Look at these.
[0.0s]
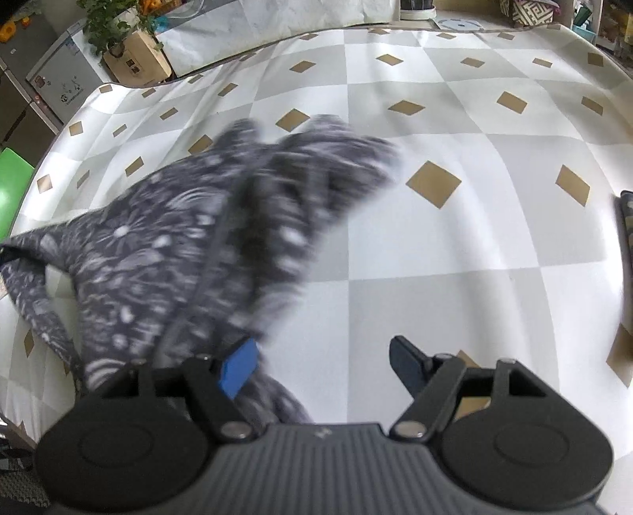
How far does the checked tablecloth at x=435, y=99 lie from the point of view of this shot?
About 14.5 inches.
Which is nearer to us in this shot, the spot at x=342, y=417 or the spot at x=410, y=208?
The spot at x=342, y=417.
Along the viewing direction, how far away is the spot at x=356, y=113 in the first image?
About 15.1 inches.
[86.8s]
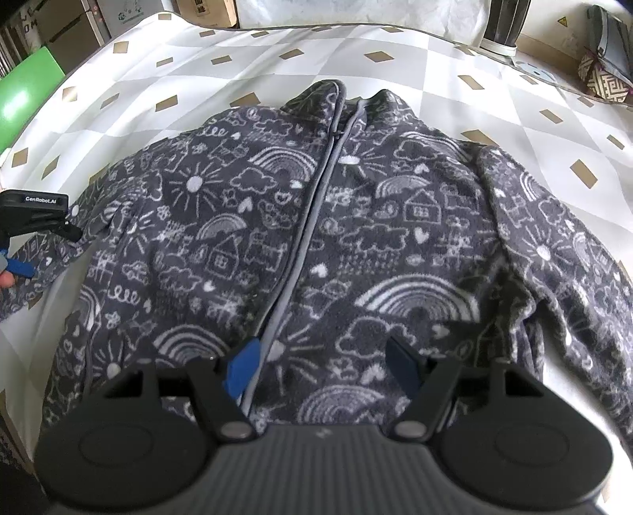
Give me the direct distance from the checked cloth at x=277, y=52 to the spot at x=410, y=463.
About 25.9 inches.
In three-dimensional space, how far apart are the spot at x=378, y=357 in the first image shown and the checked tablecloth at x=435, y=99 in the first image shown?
About 15.2 inches.
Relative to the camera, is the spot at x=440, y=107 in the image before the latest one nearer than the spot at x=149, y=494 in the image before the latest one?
No.
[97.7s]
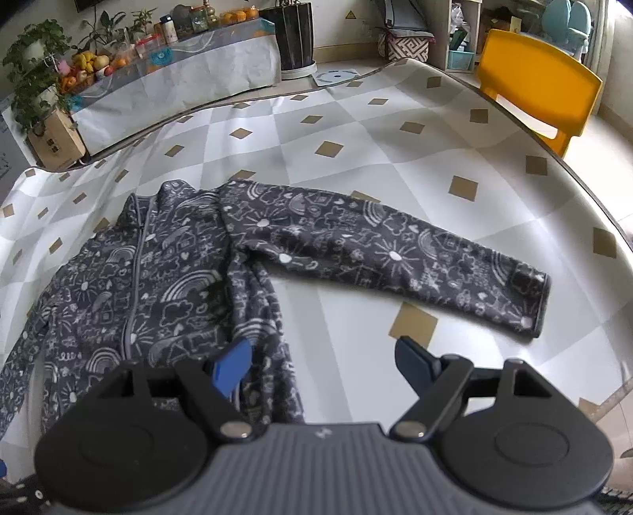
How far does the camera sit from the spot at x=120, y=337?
About 11.4 inches.
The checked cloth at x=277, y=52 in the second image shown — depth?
About 18.6 inches.
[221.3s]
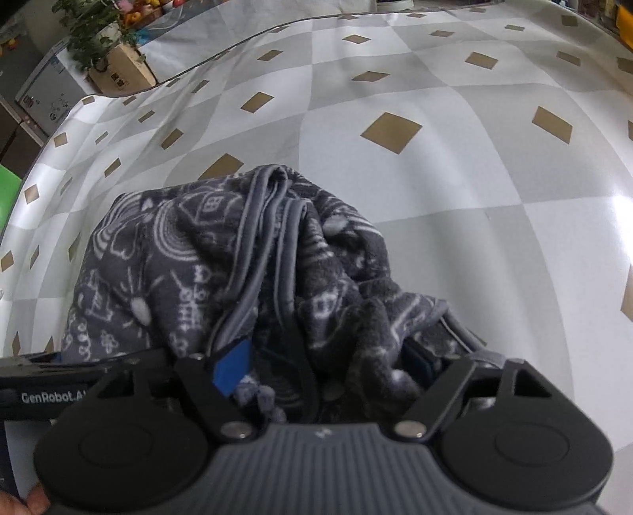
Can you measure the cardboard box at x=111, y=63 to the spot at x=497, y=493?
About 71.3 inches.
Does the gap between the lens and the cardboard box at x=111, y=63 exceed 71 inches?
No.
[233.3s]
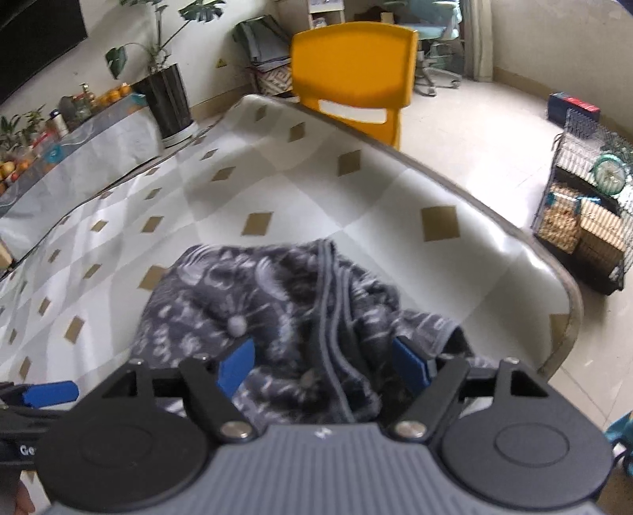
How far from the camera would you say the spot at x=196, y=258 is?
About 11.1 inches.
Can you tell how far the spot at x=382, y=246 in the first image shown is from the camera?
About 9.8 inches.
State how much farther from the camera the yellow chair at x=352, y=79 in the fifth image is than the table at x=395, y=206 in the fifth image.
About 4.5 inches.
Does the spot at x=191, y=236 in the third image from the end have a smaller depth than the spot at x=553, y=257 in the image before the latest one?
No.
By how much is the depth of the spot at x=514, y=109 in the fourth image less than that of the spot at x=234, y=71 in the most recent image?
53.0 inches.
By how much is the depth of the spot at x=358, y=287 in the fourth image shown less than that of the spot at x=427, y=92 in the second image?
9.1 inches.
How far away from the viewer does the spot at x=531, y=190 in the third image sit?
About 14.9 inches.
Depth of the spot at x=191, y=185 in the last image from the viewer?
About 21.8 inches.
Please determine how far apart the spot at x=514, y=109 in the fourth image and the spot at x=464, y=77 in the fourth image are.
About 4.2 inches.
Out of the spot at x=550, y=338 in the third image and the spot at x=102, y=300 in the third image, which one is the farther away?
The spot at x=102, y=300 in the third image.
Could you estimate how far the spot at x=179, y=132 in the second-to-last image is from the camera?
About 16.6 inches.
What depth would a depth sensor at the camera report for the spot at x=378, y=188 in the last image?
About 14.8 inches.
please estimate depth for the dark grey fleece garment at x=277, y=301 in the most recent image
About 10.1 inches.
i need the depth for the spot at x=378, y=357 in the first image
About 8.4 inches.
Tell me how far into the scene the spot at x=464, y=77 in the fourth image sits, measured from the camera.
About 11.0 inches.
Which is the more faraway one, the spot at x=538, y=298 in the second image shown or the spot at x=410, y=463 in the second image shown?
The spot at x=538, y=298 in the second image shown.
